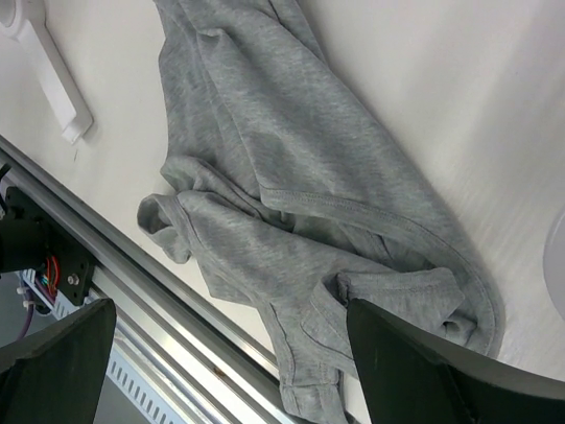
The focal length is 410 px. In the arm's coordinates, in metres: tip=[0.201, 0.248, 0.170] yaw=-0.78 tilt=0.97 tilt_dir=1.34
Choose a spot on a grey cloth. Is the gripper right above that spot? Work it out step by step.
Grey cloth: at (299, 208)
Where the gripper would land: (360, 270)
Offset right in the picture ≈ -0.042 m
Offset up in the picture ≈ 0.039 m
Picture right, in the arm's axes = (cos(yaw), sin(yaw)) = (cos(-0.78), sin(-0.78)) = (0.711, -0.703)
Picture up, in the arm's axes = (-sin(yaw), cos(yaw)) = (0.703, 0.711)
Move = offset right × picture right + offset up × picture up = -0.042 × (0.711, -0.703) + 0.039 × (0.703, 0.711) = (-0.002, 0.057) m
New position = tip + move = (0.201, 0.248) + (-0.002, 0.057) = (0.199, 0.305) m
Length of the move = √((-0.002)² + 0.057²) = 0.057 m
Lined up (within 0.02 m)? 0.057 ≥ 0.02, so no
